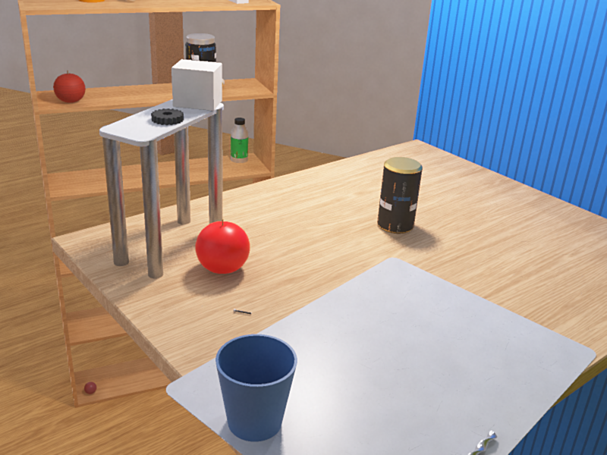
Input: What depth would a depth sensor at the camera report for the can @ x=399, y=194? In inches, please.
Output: 45.7
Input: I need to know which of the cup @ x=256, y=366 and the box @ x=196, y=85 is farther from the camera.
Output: box
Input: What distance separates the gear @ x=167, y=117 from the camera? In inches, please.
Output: 38.7
